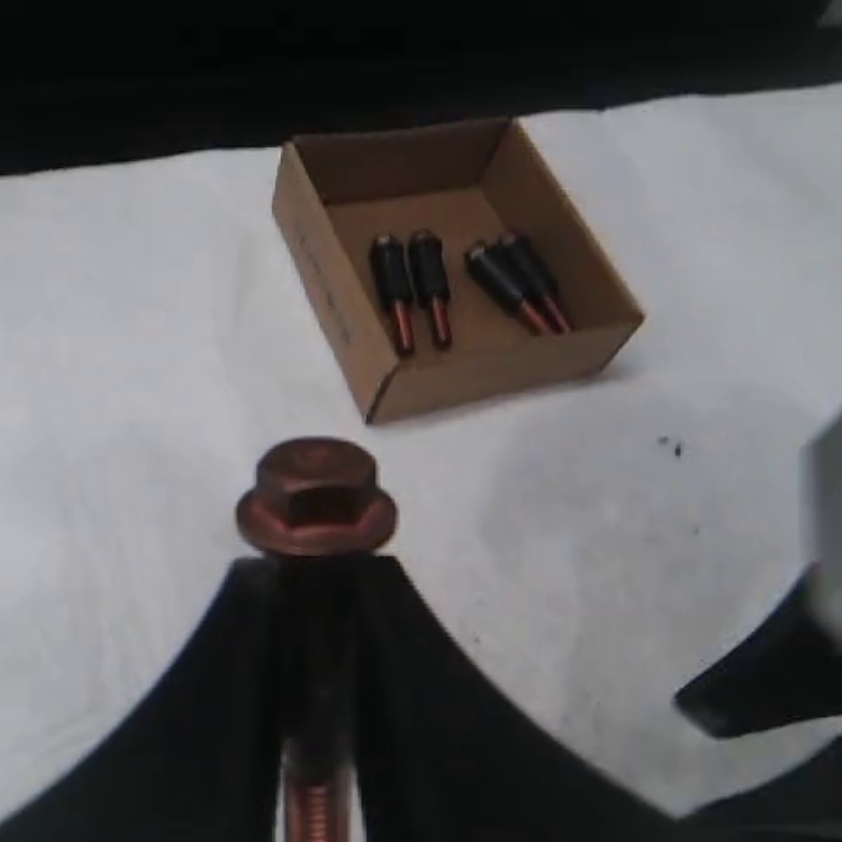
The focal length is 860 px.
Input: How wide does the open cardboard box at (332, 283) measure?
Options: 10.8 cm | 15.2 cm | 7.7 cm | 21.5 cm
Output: 15.2 cm
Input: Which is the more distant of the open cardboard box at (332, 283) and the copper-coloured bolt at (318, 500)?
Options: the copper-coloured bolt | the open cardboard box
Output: the open cardboard box
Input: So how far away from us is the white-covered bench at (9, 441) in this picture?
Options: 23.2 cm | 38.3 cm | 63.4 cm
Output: 38.3 cm
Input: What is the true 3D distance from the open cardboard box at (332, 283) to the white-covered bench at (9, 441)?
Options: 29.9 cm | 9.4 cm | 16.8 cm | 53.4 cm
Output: 16.8 cm
